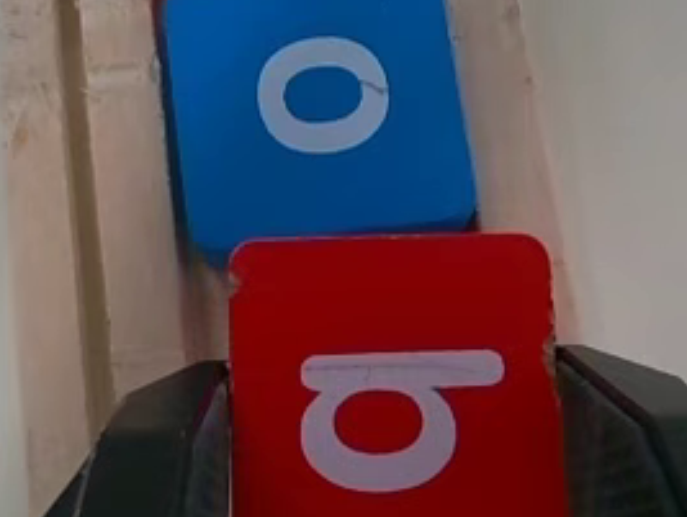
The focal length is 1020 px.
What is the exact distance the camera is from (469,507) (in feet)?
0.30

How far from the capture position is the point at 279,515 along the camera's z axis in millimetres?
93

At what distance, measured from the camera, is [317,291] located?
0.10 m

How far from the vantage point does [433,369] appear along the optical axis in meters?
0.10

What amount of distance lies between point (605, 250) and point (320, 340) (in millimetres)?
44

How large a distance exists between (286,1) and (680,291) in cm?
5.7

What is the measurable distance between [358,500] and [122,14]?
0.207ft

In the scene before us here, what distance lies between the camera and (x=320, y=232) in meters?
0.11

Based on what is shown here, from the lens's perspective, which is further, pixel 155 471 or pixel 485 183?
pixel 485 183

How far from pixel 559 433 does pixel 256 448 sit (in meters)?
0.03

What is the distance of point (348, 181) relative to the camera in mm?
109

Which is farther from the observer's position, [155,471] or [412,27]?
[412,27]

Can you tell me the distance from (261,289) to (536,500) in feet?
0.11

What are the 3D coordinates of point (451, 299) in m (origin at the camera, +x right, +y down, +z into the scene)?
(0.010, 0.004, 0.096)

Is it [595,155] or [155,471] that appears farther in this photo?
[595,155]

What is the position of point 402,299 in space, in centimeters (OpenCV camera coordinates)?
(0.6, 0.4, 9.6)

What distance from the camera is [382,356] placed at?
0.314 feet

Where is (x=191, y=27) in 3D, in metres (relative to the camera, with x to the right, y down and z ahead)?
(-0.017, -0.025, 0.113)

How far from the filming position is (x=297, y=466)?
94 millimetres

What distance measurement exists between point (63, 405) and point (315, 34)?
0.05 m

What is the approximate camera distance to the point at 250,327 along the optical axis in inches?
3.78
